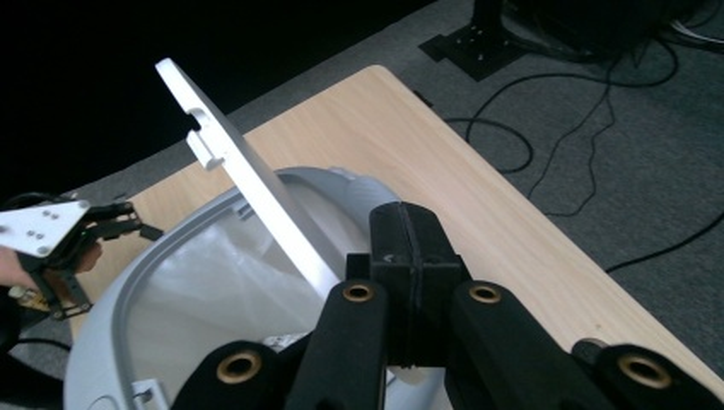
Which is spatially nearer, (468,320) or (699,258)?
(468,320)

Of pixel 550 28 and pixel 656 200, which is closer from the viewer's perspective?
pixel 656 200

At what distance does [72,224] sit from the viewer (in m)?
0.38

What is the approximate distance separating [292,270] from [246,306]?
0.05 meters

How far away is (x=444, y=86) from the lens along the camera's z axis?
1.43 metres

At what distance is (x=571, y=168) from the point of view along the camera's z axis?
3.899 feet

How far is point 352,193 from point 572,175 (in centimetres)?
116.4

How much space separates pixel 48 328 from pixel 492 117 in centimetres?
166.7

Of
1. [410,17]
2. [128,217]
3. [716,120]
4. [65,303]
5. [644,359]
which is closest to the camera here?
[644,359]

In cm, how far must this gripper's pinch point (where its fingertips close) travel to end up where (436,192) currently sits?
40.9

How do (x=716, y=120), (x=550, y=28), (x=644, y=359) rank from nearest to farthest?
(x=644, y=359)
(x=716, y=120)
(x=550, y=28)

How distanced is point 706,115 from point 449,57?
2.878 ft

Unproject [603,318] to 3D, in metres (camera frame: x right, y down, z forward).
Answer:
(0.266, 0.125, 0.404)

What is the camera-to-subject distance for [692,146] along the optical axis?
3.828ft

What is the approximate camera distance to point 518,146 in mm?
1257

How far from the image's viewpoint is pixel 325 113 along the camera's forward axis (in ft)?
2.02

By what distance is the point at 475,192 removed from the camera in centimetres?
50.1

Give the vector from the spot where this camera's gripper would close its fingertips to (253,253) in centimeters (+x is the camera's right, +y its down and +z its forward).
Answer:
(-8.8, 2.9, 16.1)

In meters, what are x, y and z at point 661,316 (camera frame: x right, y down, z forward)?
(0.768, 0.287, 0.942)

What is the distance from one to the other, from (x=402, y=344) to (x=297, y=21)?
143.3 cm

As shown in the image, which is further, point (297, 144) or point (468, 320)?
point (297, 144)

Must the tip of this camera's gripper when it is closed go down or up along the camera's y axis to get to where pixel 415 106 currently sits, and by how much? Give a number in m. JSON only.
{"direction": "up", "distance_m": 0.162}

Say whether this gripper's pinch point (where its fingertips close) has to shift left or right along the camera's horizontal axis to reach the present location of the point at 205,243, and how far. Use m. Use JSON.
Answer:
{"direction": "left", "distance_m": 0.116}

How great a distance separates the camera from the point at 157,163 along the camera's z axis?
4.571 ft

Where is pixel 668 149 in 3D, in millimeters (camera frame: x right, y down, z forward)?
(977, -176, 1171)

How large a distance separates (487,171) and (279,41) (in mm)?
1088

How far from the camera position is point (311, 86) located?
4.958ft
